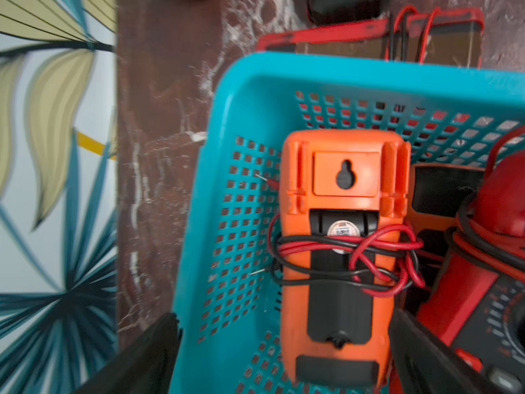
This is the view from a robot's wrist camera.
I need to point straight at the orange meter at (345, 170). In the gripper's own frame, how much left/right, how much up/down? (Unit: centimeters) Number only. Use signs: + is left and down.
-3.8, -3.9
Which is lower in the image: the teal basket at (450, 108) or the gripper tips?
the gripper tips
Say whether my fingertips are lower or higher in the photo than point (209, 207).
lower
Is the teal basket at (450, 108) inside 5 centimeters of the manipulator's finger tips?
no
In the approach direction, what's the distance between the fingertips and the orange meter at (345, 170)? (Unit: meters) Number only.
0.069
